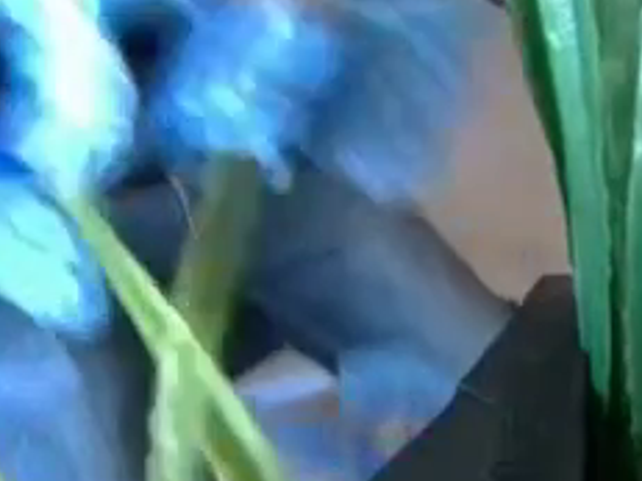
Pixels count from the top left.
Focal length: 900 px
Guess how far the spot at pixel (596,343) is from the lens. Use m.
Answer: 0.074 m
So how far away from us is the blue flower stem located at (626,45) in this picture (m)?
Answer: 0.065 m
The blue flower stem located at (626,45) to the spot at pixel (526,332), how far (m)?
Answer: 0.033 m
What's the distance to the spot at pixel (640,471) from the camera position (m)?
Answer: 0.074 m
